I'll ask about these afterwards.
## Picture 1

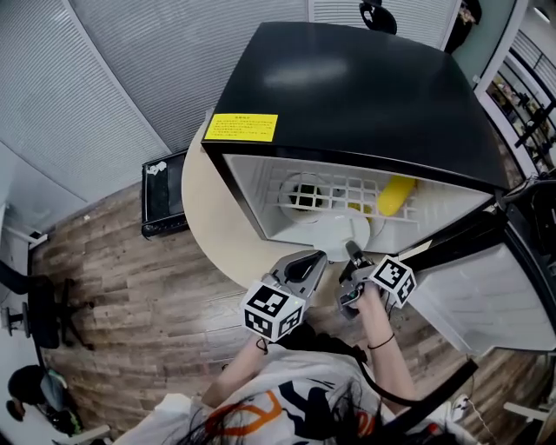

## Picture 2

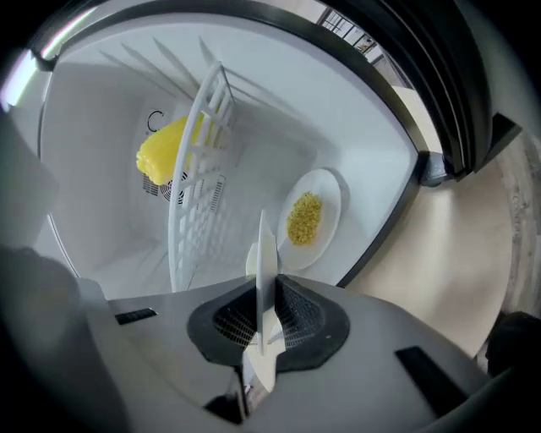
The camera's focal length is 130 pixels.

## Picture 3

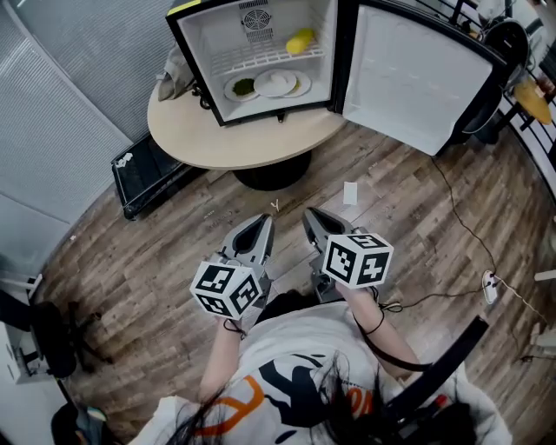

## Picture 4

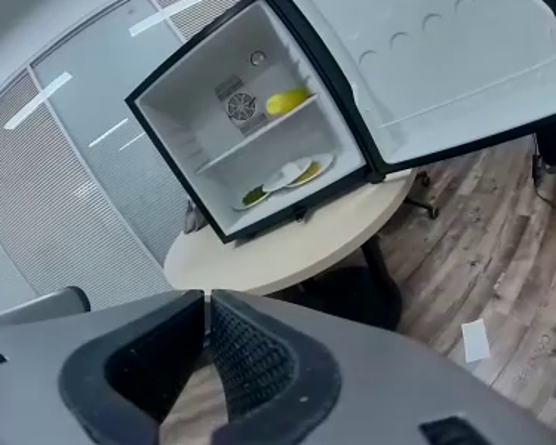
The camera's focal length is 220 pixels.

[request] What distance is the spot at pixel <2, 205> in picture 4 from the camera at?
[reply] 899 mm
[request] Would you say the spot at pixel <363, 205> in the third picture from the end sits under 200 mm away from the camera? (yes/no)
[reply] yes
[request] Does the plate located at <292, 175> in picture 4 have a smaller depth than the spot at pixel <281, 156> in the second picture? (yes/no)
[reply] no
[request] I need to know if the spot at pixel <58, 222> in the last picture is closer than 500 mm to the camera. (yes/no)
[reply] no
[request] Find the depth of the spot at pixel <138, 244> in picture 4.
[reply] 1401 mm
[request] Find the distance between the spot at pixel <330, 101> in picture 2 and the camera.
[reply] 68 mm
